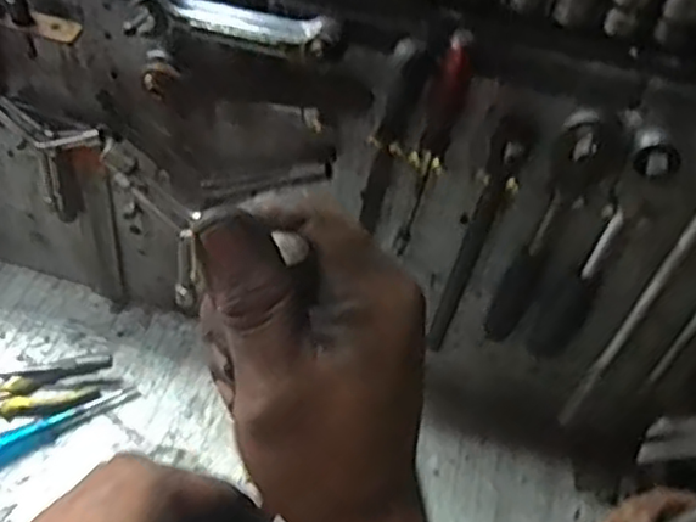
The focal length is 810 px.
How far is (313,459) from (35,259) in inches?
30.37

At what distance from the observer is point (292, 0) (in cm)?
62.4

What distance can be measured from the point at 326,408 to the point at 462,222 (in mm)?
471

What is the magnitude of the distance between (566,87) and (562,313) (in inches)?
8.40

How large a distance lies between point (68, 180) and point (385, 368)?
1.994ft

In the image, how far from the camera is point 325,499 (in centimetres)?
26.5

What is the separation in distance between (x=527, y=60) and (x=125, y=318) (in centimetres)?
51.4

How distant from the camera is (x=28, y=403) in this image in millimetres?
784

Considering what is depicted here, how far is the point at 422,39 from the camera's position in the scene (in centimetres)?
60.7

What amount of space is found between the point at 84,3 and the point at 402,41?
27.0cm

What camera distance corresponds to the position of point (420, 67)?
61.4 cm

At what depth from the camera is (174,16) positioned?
24.39 inches

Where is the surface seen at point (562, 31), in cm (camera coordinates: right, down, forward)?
(14.1, -15.2, 58.9)

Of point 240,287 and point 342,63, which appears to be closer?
point 240,287

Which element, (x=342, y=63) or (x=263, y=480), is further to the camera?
(x=342, y=63)

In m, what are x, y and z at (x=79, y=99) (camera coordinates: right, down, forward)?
(-0.248, -0.147, 0.736)

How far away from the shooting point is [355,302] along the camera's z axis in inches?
10.63

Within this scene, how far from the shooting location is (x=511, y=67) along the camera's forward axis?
615mm

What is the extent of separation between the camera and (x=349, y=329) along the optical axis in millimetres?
267

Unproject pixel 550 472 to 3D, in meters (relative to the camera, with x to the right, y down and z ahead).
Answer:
(0.200, 0.215, 0.826)
